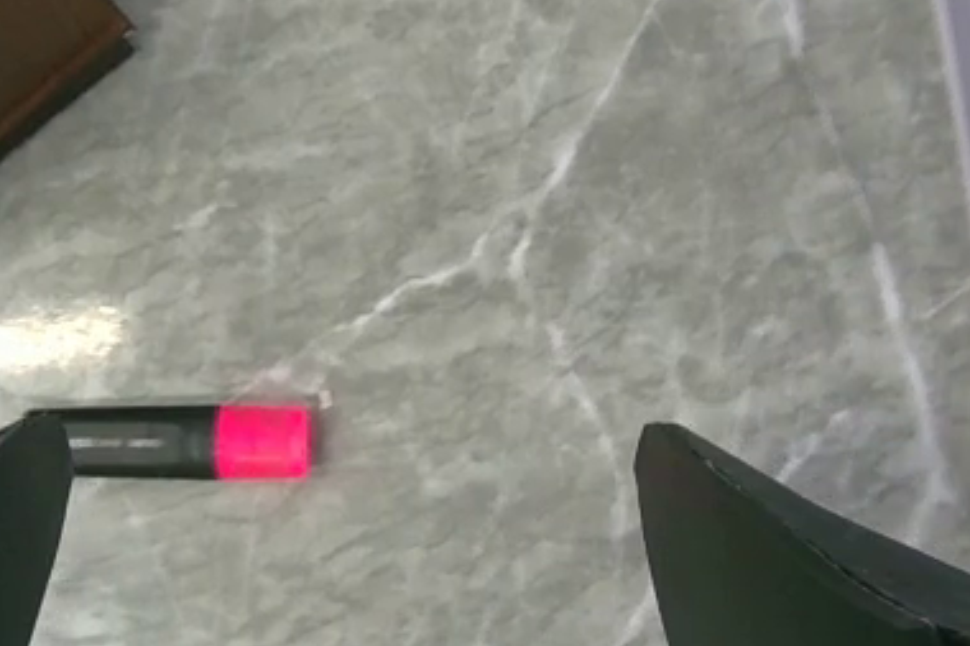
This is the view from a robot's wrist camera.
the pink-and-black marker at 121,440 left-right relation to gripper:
Left
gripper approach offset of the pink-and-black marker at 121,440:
4.6 inches
